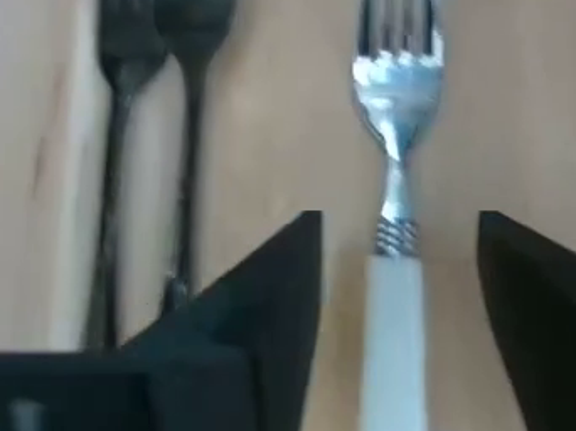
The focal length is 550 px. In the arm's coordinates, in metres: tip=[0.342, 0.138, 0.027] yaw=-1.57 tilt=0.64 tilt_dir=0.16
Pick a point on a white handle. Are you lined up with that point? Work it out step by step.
White handle: at (394, 344)
Spot straight below the gripper: (414, 252)
Offset right in the picture ~ -0.005 m
Offset up in the picture ~ -0.021 m
Picture right, in the arm's axes = (cos(yaw), sin(yaw)) = (cos(-1.57), sin(-1.57)) = (0.001, -1.000)
Picture up, in the arm's axes = (-sin(yaw), cos(yaw)) = (1.000, 0.001)
Move = offset right * picture right + offset up * picture up = -0.005 * (0.001, -1.000) + (-0.021) * (1.000, 0.001) = (-0.021, 0.005) m
Target = tip + move = (0.342, 0.138) + (-0.021, 0.005) = (0.321, 0.143) m
Length of the move = sqrt((-0.021)**2 + 0.005**2) = 0.022 m
Lined up (within 0.02 m)? 0.022 >= 0.02, so no
